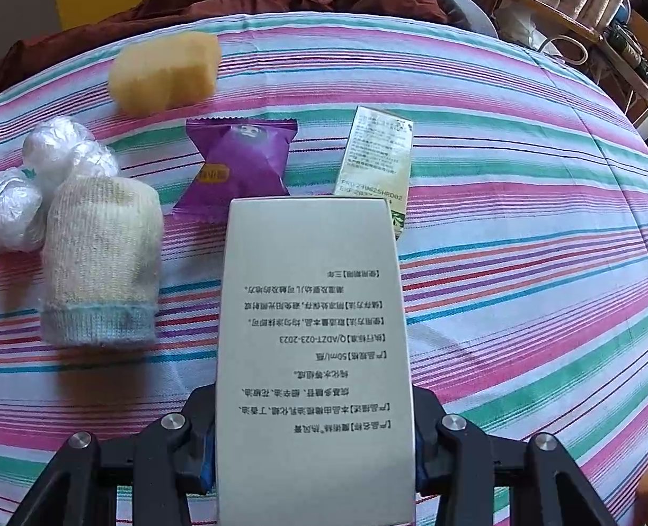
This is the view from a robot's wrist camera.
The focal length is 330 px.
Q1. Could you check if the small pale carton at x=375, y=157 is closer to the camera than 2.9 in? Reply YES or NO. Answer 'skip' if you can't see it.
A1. NO

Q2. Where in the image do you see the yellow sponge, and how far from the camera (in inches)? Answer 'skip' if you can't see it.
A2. x=165, y=72, 5.8 in

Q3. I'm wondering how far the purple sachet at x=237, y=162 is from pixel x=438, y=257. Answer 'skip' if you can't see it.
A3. about 4.1 in

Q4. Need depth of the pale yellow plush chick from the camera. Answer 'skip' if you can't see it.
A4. skip

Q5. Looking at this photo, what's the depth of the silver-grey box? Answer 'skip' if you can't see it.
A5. about 3.2 in

